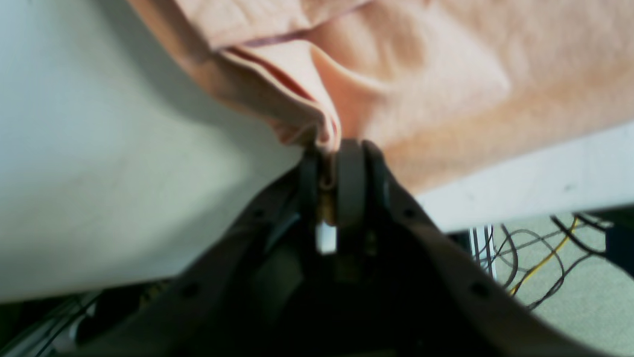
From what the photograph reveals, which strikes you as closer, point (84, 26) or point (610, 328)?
point (84, 26)

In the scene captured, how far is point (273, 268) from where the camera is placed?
0.08 metres

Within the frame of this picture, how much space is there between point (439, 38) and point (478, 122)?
0.03m

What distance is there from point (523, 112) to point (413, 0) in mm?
56

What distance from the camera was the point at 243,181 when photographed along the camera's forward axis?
12.9 centimetres

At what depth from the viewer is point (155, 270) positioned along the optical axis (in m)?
0.14

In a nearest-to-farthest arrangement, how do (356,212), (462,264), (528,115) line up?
(462,264)
(356,212)
(528,115)

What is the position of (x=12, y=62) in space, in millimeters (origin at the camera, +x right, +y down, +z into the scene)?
(-113, -43, 128)

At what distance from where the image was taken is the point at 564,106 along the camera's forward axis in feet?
0.38

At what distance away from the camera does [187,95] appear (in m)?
0.12

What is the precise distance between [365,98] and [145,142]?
3.33 inches

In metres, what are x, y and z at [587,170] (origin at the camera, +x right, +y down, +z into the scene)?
(0.105, -0.003, 0.119)

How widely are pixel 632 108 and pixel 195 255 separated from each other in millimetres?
177

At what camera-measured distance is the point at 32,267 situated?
145 mm

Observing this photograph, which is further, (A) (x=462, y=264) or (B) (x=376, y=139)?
(B) (x=376, y=139)

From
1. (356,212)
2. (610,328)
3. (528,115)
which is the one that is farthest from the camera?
(610,328)

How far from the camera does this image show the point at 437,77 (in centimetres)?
11.1

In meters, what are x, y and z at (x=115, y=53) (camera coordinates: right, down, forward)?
(-0.073, -0.045, 0.124)

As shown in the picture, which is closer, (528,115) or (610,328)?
(528,115)

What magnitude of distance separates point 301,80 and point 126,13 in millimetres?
70

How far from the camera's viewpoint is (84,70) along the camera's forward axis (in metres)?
0.13

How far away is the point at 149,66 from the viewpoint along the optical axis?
12.4 cm

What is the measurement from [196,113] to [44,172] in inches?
2.65
